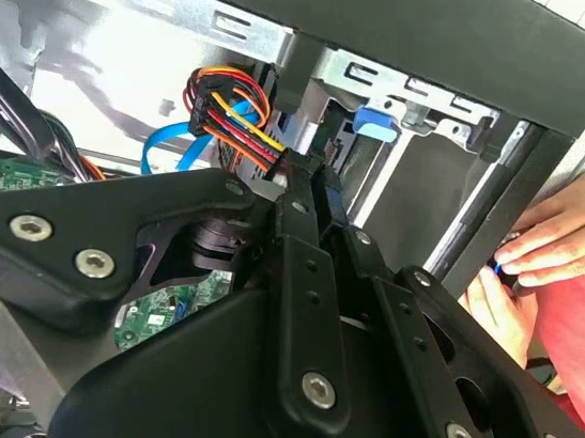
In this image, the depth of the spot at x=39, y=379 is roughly 6.5 centimetres.
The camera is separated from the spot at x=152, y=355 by 6.7 centimetres.
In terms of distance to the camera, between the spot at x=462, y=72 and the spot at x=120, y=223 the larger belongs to the spot at x=462, y=72.
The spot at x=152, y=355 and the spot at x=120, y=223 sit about 2.9 centimetres from each other.
